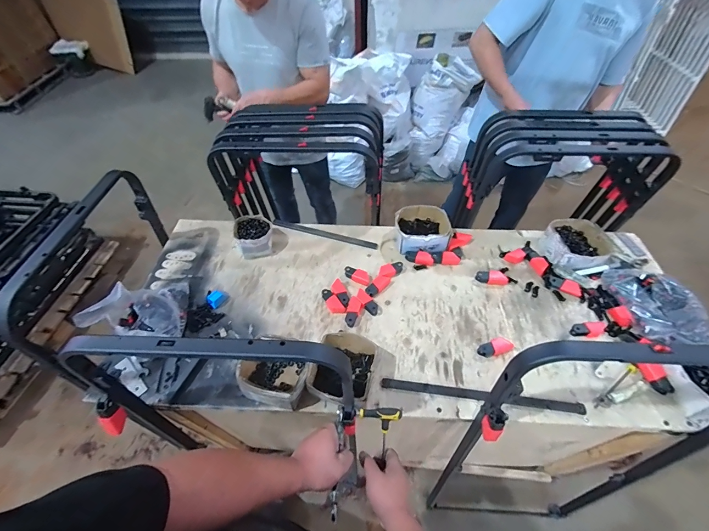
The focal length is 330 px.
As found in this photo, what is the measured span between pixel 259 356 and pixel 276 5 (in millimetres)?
1191

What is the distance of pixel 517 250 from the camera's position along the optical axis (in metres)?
1.05

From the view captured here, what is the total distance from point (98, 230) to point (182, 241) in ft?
4.66

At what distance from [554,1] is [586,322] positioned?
3.262 ft

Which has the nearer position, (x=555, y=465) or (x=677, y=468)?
(x=555, y=465)

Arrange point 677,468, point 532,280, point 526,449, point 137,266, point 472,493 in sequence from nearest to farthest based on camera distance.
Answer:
point 532,280, point 526,449, point 472,493, point 677,468, point 137,266

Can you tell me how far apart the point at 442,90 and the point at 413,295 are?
2191mm

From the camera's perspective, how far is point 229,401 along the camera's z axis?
0.78 metres

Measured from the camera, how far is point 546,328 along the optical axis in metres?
0.88

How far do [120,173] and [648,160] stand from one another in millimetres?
1564

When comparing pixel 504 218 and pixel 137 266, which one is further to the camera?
pixel 137 266

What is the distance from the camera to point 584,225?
1.06m

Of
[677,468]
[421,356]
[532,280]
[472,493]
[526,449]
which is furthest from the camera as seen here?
[677,468]

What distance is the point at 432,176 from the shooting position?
269.2 cm

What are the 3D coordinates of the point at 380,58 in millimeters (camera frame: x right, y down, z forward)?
(186, -1487, 2334)

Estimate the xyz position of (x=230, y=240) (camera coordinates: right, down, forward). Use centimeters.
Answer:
(-42.2, -8.5, 110.7)

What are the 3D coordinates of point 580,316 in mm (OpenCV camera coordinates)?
(635, 143, 911)

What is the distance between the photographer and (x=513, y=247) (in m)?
1.09

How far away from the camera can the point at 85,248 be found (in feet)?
6.66

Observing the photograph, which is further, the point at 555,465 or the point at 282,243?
the point at 555,465

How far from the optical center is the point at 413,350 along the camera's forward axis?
846 mm

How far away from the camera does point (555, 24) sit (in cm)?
105.7

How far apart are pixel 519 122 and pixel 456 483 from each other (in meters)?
1.35
